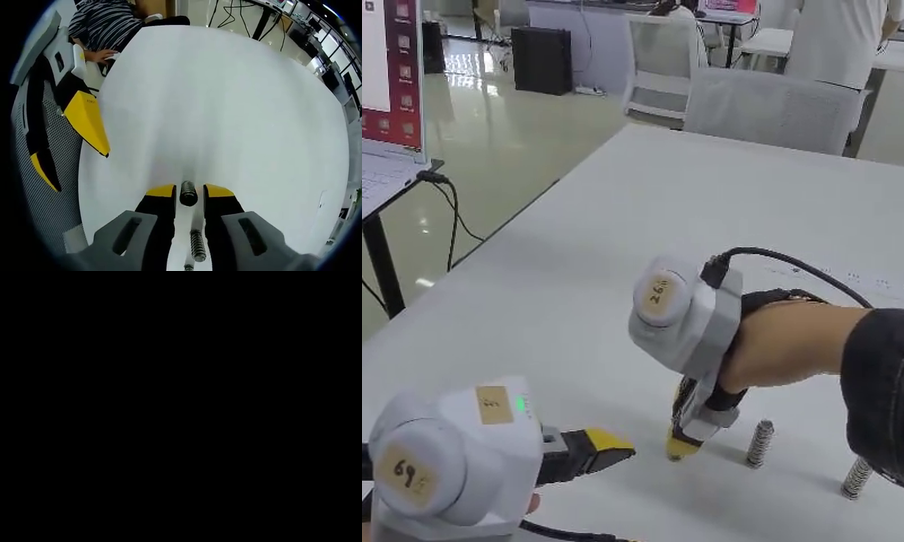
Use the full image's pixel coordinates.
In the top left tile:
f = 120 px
Which one is closer up, the spring @ 188,195 or point 167,86? Answer: the spring @ 188,195
Depth comparison between point 130,90 and point 105,139: which is farther? Answer: point 130,90
distance from camera to the white table @ 226,101? No need to be exact. Answer: roughly 18 centimetres
Camera-to-point 201,89 range? No need to be exact. Answer: roughly 18 centimetres
Depth estimate for point 168,106, please. No need to be exact. Answer: roughly 17 centimetres
Point 131,113 — depth? No need to be exact. Answer: roughly 17 centimetres
Distance, the spring @ 188,195 to the white table @ 226,101? No need to be exact. Answer: roughly 15 centimetres
